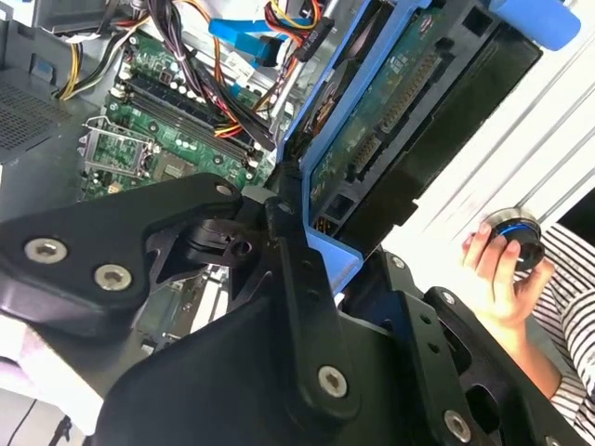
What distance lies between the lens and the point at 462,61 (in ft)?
0.29

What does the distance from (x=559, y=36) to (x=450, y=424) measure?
0.09 m

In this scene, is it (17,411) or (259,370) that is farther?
(17,411)

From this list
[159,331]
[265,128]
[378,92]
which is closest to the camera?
[378,92]

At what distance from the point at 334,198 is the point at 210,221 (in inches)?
1.53

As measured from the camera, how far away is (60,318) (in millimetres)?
61

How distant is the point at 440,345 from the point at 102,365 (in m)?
0.07

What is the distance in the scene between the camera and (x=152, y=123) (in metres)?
0.39

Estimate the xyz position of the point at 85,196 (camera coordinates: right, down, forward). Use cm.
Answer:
(-25.7, -3.0, 44.6)

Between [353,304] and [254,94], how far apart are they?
12.34 inches

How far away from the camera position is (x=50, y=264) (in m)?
0.06

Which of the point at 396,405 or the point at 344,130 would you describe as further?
the point at 344,130

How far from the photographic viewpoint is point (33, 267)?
0.06 meters

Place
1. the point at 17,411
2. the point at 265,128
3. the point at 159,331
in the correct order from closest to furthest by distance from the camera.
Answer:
the point at 265,128
the point at 159,331
the point at 17,411

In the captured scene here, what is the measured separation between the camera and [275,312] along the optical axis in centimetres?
7.9

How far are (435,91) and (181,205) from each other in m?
0.07

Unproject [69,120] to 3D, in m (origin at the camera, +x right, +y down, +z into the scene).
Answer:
(-0.219, -0.098, 0.353)

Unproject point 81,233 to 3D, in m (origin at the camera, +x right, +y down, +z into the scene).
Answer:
(-0.041, 0.002, 0.070)

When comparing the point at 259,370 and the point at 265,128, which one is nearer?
the point at 259,370

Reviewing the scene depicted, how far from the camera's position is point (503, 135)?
0.41 m

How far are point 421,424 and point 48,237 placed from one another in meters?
0.07

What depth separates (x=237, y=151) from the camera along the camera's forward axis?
1.313ft

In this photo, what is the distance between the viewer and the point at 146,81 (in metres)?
0.36
